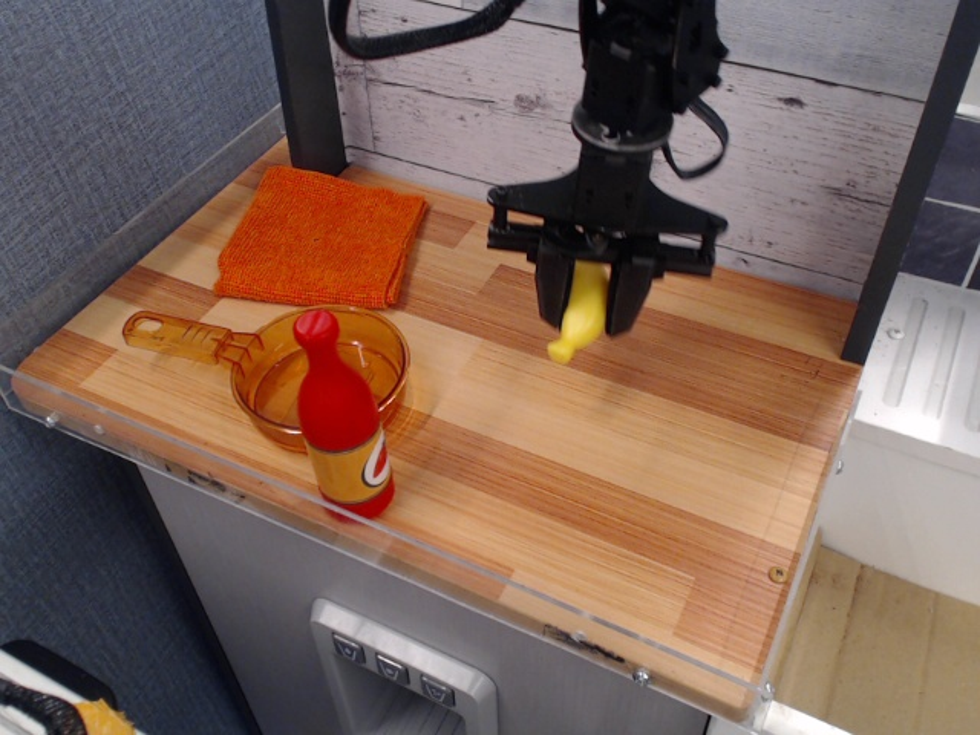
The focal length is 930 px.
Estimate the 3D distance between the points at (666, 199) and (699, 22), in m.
0.095
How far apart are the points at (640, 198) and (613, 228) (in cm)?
1.8
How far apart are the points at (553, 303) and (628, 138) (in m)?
0.095
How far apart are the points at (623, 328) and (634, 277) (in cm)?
3.3
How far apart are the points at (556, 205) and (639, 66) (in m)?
0.079
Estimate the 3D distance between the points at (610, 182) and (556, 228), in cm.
3.8
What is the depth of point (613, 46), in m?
0.339
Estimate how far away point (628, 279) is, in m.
0.410
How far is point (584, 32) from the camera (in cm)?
35.0
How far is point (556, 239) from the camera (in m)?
0.408
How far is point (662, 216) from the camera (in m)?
0.400
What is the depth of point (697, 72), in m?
0.348
